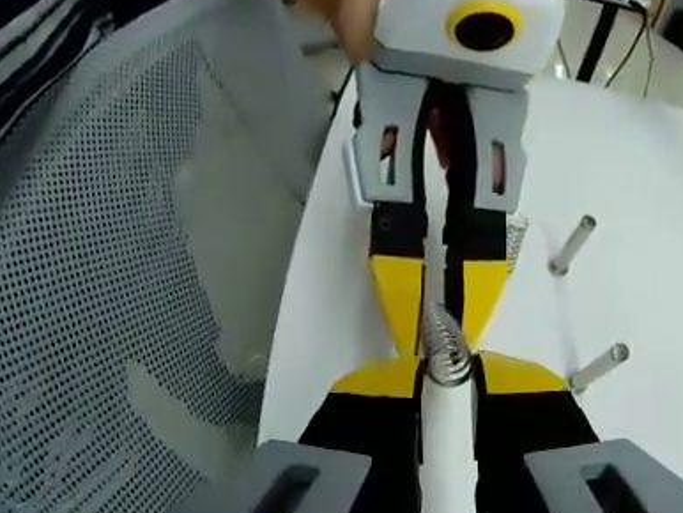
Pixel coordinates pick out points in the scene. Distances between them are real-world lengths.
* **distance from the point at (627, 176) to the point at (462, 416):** 32.0cm
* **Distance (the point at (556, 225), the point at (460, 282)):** 18.8cm
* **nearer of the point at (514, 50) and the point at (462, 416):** The point at (514, 50)
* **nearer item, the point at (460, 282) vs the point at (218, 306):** The point at (460, 282)
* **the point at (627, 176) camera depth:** 31.5cm
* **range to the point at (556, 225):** 28.2cm
